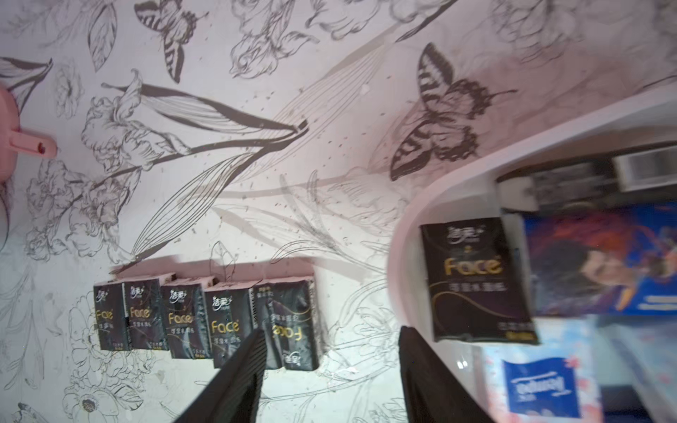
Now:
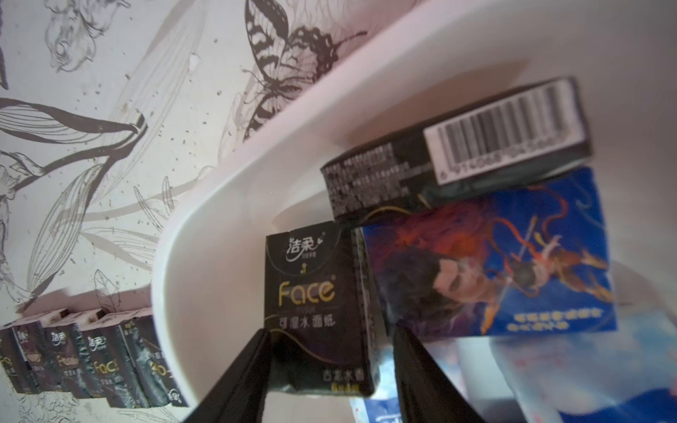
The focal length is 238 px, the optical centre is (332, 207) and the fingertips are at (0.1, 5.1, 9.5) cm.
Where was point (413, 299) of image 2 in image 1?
[562, 279]
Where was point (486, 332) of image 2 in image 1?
[622, 309]
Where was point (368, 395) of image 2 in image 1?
[540, 344]
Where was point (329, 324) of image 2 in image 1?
[500, 289]
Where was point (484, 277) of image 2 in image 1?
[625, 267]
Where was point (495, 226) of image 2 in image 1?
[636, 230]
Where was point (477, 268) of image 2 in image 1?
[619, 260]
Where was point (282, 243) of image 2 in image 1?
[441, 230]
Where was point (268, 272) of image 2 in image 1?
[428, 251]
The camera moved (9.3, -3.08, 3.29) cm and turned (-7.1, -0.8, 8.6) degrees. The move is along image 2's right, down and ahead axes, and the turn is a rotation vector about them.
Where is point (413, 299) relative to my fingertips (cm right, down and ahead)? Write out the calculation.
Match in image 1: (562, 279)
Lens distortion: small
Without the rotation = (562, 279) rotated by (7.1, 0.8, -8.6) degrees = (570, 214)
Parallax in x = 570 - 413 = 157 px
Pixels from centre = 570 - 332 = 238 px
Depth = (focal length * move right - pixels from centre * move ahead) / parallax = (238 * 9.3 - 238 * 3.29) / 157 = (2213.4 - 783.02) / 157 = 1430.38 / 157 = 9.1 cm
Right of the camera: about 3.1 cm
Down from the camera: about 3.3 cm
From the fingertips = (right, down, depth) - fingertips = (3.1, 3.3, 9.1) - (0.1, 5.1, 9.5) = (3.0, -1.8, -0.4) cm
If I closed now, would that point be between the fingertips? maybe
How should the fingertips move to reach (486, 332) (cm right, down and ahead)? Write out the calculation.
Match in image 1: (622, 309)
Lens distortion: small
Without the rotation = (622, 309) rotated by (7.1, 0.8, -8.6) degrees = (630, 234)
Parallax in x = 630 - 486 = 144 px
Pixels from centre = 630 - 332 = 298 px
Depth = (focal length * move right - pixels from centre * move ahead) / parallax = (238 * 9.3 - 298 * 3.29) / 144 = (2213.4 - 980.42) / 144 = 1232.98 / 144 = 8.6 cm
Right of the camera: about 5.5 cm
Down from the camera: about 4.2 cm
From the fingertips = (right, down, depth) - fingertips = (5.5, 4.2, 8.6) - (0.1, 5.1, 9.5) = (5.4, -0.9, -0.9) cm
If I closed now, would that point be between the fingertips? no
